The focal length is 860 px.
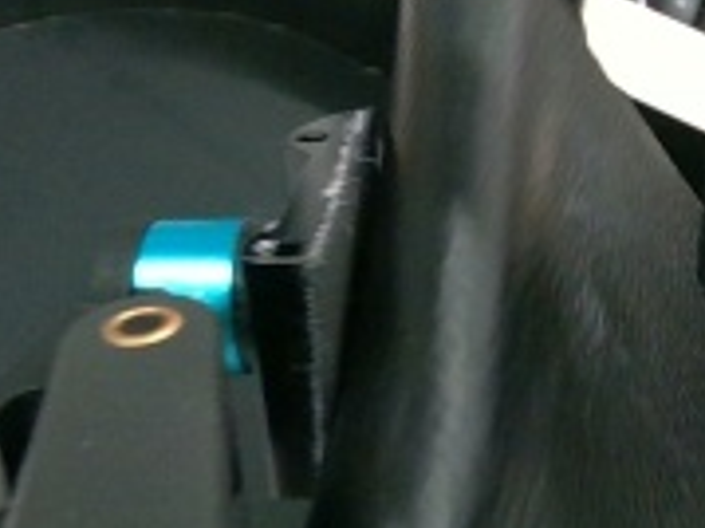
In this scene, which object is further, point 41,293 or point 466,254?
point 41,293

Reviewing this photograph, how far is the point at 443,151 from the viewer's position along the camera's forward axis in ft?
0.330

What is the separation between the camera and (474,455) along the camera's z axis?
0.077 metres

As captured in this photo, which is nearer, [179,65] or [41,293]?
[41,293]

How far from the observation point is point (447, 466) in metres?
0.075

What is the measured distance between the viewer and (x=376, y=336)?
87 millimetres

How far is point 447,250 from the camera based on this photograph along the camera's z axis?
0.090 meters

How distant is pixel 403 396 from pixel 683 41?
23.1 cm

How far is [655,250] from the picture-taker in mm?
111

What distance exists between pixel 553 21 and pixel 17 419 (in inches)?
3.67

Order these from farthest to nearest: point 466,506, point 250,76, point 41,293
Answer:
point 250,76
point 41,293
point 466,506

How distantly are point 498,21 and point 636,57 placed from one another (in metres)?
0.162

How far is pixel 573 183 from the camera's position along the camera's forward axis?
0.106 metres

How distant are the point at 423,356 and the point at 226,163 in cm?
13.7

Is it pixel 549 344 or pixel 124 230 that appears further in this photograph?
pixel 124 230

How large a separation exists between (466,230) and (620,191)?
3.4cm

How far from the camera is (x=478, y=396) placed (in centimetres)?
8.0

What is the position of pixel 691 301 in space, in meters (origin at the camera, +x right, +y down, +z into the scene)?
(0.044, 0.005, 0.107)

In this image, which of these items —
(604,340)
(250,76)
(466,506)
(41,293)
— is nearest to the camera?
(466,506)

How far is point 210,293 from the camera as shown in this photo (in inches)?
3.43

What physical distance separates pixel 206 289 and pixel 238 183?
0.395 feet

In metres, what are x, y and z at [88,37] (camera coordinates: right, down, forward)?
(-0.070, -0.061, 0.241)

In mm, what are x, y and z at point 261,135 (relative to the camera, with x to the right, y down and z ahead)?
(-21, -32, 216)
